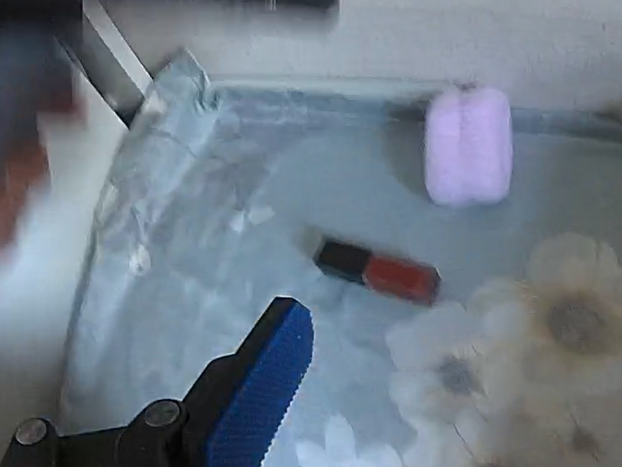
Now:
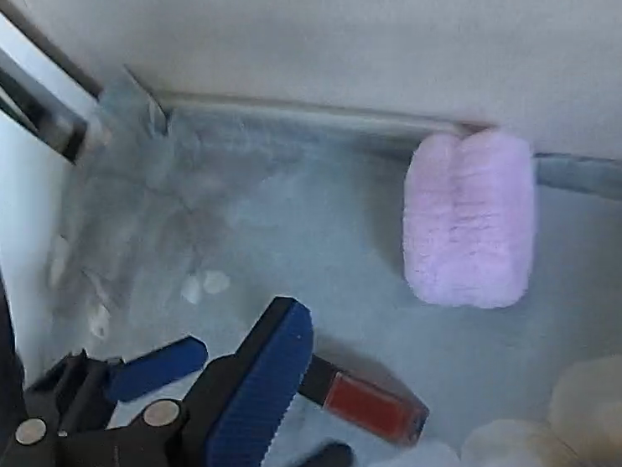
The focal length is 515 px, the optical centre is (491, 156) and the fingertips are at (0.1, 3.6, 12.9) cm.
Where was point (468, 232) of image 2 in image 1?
[469, 154]
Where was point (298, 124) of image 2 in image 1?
[333, 92]
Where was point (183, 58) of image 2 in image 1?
[234, 47]
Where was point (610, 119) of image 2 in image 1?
[561, 76]
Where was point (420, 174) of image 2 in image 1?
[435, 115]
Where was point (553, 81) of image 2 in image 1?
[524, 50]
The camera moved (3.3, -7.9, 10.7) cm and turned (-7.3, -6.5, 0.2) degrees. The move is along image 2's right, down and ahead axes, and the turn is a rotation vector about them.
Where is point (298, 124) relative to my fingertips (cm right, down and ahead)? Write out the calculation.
Match in image 1: (333, 92)
Lens distortion: small
Corrected for the turn = (333, 92) rotated by (7.3, 6.5, -0.2) degrees = (392, 27)
Parallax in y = 27 - 124 = -97 px
Pixels from centre = 27 - 156 = -129 px
Depth = (focal length × move down - pixels from centre × move ahead) / parallax = (515 × (-7.9) - (-129) × 10.7) / (-97) = (-4068.5 - (-1380.3)) / (-97) = -2688.2 / (-97) = 27.7 cm
Right of the camera ≈ -11.0 cm
Down from the camera ≈ -1.8 cm
From the fingertips = (right, down, depth) - fingertips = (-11.0, -1.8, 27.7) - (0.1, 3.6, 12.9) = (-11.1, -5.4, 14.8) cm
Between the fingers? no
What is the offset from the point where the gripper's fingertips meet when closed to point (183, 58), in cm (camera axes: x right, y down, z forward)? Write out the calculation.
Match in image 1: (234, 47)
Lens distortion: too large to triangulate
Depth ≈ 27.2 cm
Right of the camera ≈ -19.1 cm
Down from the camera ≈ -6.1 cm
From the fingertips = (right, down, depth) - fingertips = (-19.1, -6.1, 27.2) - (0.1, 3.6, 12.9) = (-19.2, -9.7, 14.3) cm
Between the fingers? no
